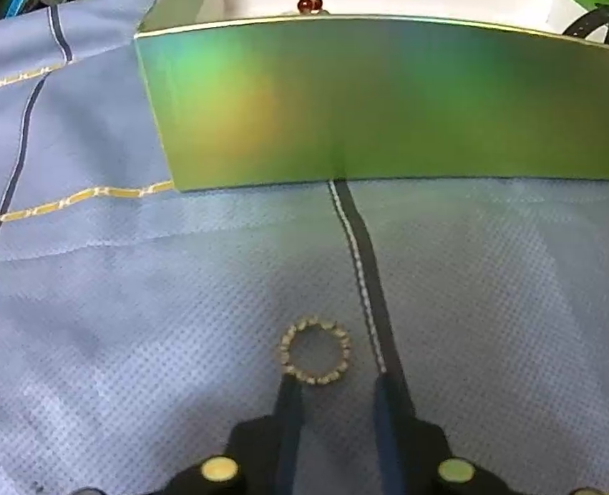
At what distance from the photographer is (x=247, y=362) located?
0.14 metres

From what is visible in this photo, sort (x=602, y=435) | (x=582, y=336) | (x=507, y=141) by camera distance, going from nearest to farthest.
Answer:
(x=602, y=435)
(x=582, y=336)
(x=507, y=141)

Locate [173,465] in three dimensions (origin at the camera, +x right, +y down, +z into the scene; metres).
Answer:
(-0.040, 0.063, 0.114)

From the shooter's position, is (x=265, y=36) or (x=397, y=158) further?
(x=397, y=158)

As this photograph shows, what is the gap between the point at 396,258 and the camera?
157 mm

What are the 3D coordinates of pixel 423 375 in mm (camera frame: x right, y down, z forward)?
(37, 40, 131)

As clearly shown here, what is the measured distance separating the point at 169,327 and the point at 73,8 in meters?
0.26

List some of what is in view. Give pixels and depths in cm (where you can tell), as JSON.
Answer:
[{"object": "gold beaded ring", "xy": [314, 354]}, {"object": "green open box", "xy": [426, 105], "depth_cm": 15.1}]

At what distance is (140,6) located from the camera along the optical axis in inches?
10.62

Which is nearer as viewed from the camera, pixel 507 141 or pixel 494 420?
pixel 494 420

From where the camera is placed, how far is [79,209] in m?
0.18

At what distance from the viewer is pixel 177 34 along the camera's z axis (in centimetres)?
12.3

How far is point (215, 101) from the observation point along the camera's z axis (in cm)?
14.5

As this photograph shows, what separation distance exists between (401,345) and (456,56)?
0.325ft

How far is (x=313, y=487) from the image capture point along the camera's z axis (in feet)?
0.37

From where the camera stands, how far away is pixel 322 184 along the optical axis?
180 mm

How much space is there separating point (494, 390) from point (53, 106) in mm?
273

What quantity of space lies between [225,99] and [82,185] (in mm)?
92
